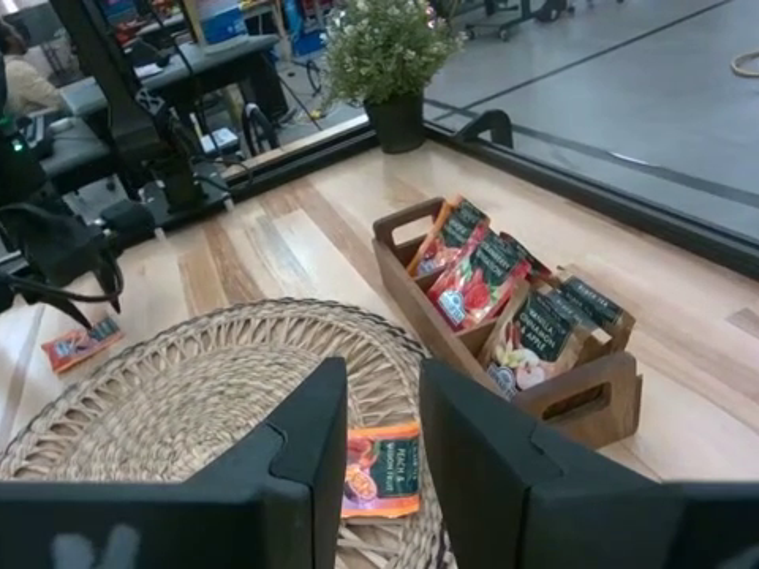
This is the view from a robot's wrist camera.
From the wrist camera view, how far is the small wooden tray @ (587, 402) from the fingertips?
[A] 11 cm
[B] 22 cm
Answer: [B]
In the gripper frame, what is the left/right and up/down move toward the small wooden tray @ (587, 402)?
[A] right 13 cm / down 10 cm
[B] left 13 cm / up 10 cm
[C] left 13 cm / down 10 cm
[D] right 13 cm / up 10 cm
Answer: [A]
